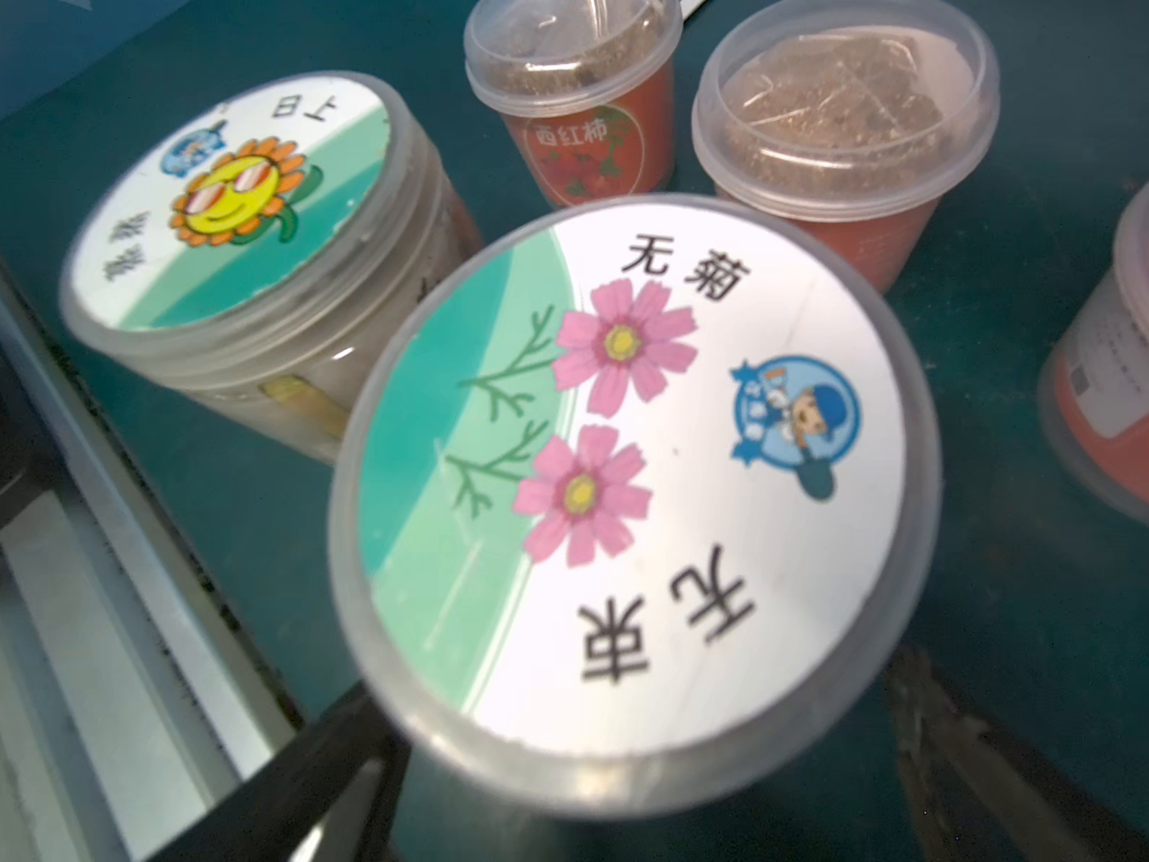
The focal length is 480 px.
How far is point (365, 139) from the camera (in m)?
0.116
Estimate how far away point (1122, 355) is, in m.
0.108
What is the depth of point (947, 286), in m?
0.175
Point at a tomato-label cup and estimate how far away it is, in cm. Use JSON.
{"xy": [566, 64], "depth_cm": 16.5}
